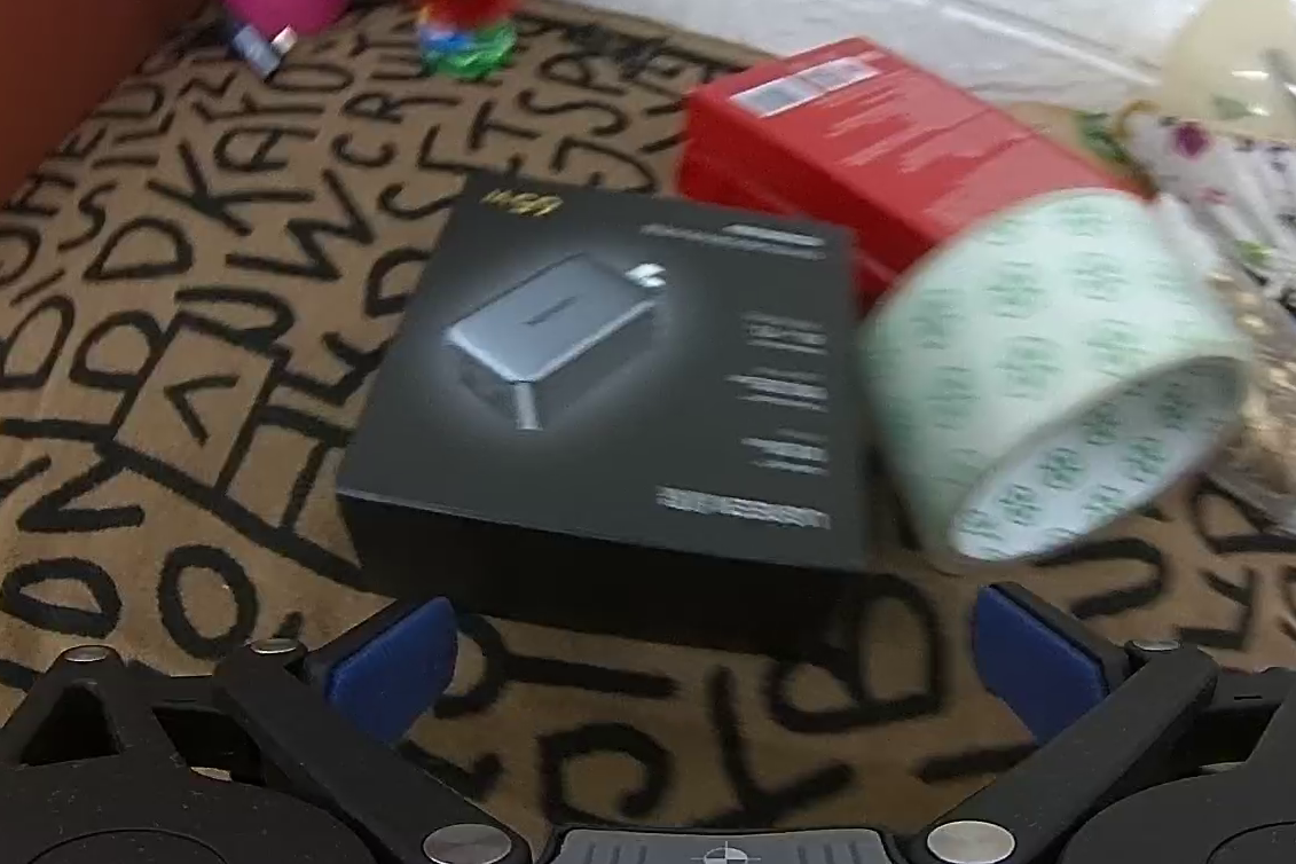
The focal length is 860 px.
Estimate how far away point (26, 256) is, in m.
0.22
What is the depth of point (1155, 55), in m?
0.35
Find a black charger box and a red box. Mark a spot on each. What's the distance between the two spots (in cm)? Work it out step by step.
Black charger box: pixel (611, 426), depth ≈ 16.7 cm
Red box: pixel (840, 132), depth ≈ 26.3 cm
Difference across the image ≈ 10.7 cm
Depth difference = 26.3 − 16.7 = 9.6 cm
Total distance = √(difference across the image² + depth difference²) = √(10.7² + 9.6²) = 14.4 cm
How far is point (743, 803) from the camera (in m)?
0.16
